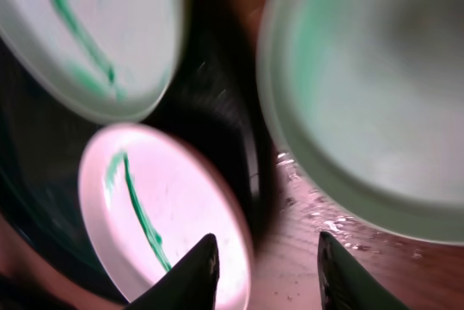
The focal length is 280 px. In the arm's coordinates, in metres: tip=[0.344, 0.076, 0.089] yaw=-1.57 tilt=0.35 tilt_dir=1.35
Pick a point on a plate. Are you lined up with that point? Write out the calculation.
Plate: pixel (151, 211)
Where the gripper would land: (311, 162)
Error right in the picture ≈ -0.141 m
Error up in the picture ≈ -0.070 m
Picture right, in the arm's axes = (cos(yaw), sin(yaw)) = (cos(-1.57), sin(-1.57)) = (0.001, -1.000)
Picture up, in the arm's axes = (-sin(yaw), cos(yaw)) = (1.000, 0.001)
Move = error right × picture right + error up × picture up = -0.141 × (0.001, -1.000) + (-0.070) × (1.000, 0.001) = (-0.070, 0.141) m
Goal = tip + move = (0.344, 0.076) + (-0.070, 0.141) = (0.274, 0.217) m
Length of the move = √((-0.070)² + 0.141²) = 0.157 m
Lined up (within 0.02 m)? 0.157 ≥ 0.02, so no
